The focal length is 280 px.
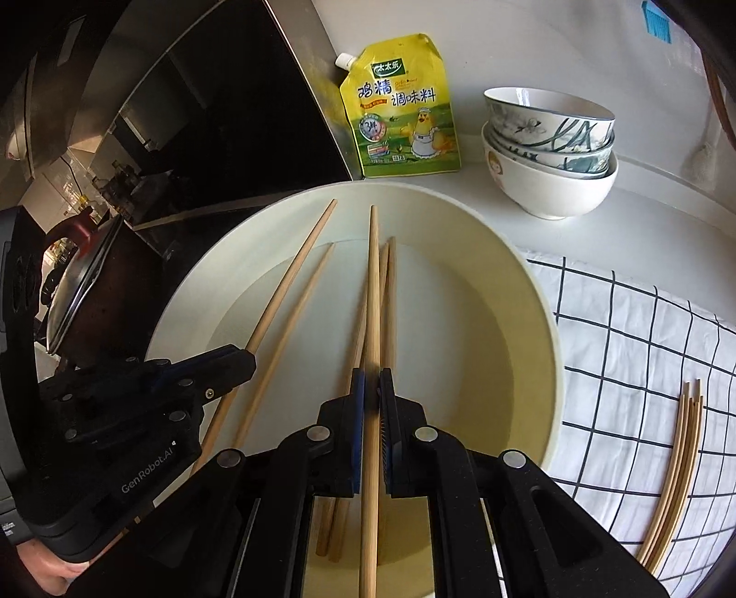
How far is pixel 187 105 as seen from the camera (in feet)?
0.79

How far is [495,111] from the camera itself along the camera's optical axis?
0.520 ft

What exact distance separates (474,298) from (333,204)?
129 mm

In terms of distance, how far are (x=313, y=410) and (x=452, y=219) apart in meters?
0.15

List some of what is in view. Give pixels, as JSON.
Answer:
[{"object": "checked cloth", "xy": [621, 350]}]

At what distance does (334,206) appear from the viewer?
0.714 feet

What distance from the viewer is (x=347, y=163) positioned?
30.1cm

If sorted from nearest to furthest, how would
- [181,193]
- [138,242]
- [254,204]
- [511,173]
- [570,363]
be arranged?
[570,363]
[511,173]
[138,242]
[254,204]
[181,193]

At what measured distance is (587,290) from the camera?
0.17m

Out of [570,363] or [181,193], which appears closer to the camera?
[570,363]

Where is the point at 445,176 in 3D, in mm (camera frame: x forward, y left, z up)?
(301, -90, 165)

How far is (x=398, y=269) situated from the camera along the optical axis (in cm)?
21.6

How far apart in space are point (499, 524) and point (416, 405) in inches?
2.04

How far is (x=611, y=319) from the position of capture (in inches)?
6.26

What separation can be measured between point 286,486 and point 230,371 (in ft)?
0.29

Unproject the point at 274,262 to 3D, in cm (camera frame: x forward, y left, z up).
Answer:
(25.8, 9.1, 5.0)

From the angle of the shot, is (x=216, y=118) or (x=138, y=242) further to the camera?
(x=216, y=118)

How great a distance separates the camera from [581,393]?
15.2 cm
